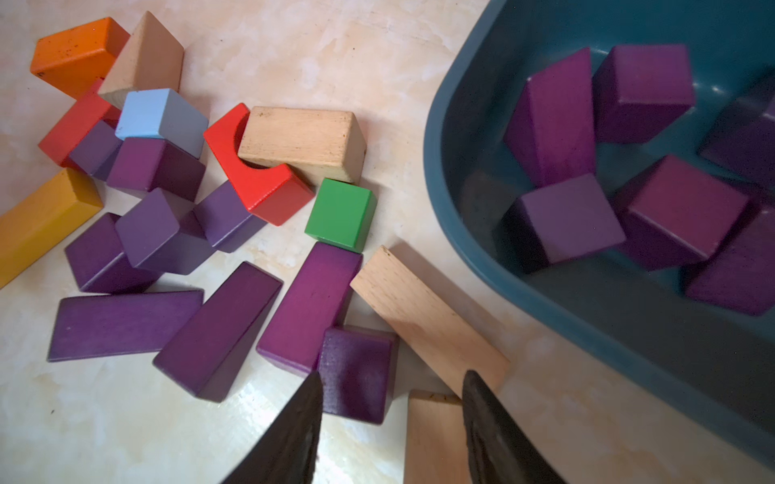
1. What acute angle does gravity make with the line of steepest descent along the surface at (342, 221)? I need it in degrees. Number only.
89
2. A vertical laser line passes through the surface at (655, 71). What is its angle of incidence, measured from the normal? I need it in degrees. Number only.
3
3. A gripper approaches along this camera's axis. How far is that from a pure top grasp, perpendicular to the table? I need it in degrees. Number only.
16
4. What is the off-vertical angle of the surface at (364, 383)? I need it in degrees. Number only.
87
